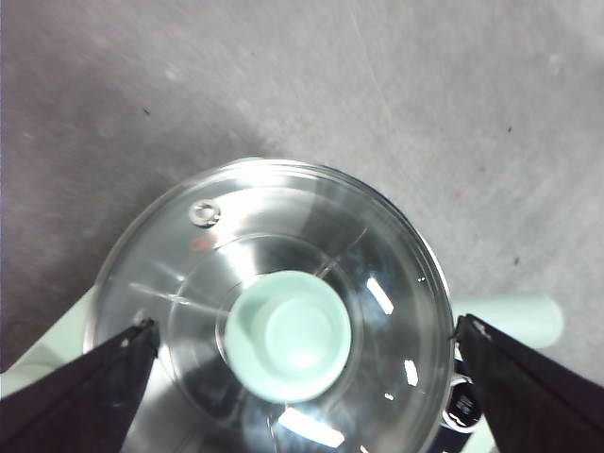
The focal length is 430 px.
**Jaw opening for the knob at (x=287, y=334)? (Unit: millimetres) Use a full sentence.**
The knob at (x=287, y=334) is approximately 49 mm in width.

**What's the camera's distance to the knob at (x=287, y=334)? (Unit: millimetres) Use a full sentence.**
The knob at (x=287, y=334) sits 144 mm from the camera.

